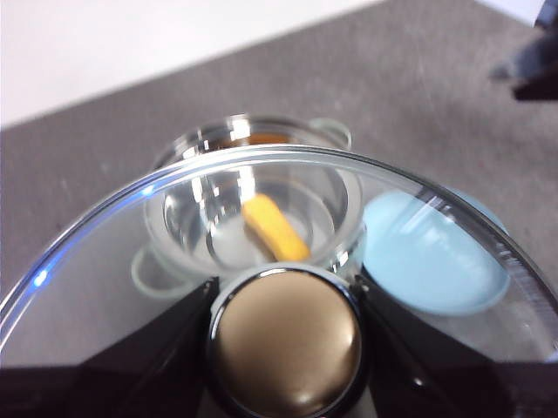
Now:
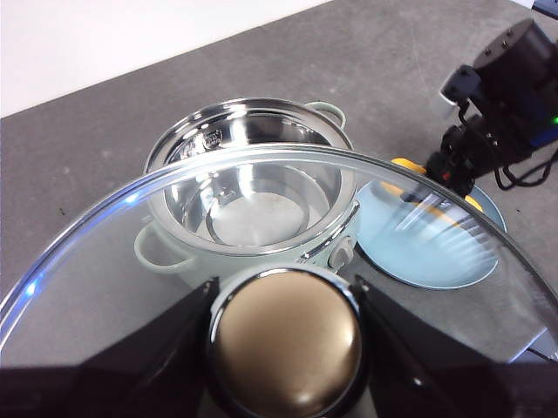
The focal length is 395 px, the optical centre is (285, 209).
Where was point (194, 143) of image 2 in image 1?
hidden
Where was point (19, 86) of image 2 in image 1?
[19, 97]
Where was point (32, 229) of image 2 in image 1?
[27, 245]
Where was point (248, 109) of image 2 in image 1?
[251, 125]
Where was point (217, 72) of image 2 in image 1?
[220, 85]
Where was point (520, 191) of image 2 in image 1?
[527, 210]
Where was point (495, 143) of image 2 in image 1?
moved
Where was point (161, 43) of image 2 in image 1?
[164, 55]
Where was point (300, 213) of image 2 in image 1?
[304, 234]
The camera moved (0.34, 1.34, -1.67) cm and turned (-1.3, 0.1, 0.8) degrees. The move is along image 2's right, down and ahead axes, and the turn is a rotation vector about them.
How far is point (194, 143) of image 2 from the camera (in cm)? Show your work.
In image 1: hidden, so can't triangulate
Estimated depth ≈ 49.2 cm
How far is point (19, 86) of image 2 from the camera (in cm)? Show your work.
In image 1: (19, 97)
Lens distortion: small
Corrected for the turn = (19, 97) rotated by (1.3, -0.1, -0.8) degrees = (15, 91)
Parallax in y = 91 - 86 = 5 px, too small to triangulate
Estimated depth ≈ 70.0 cm
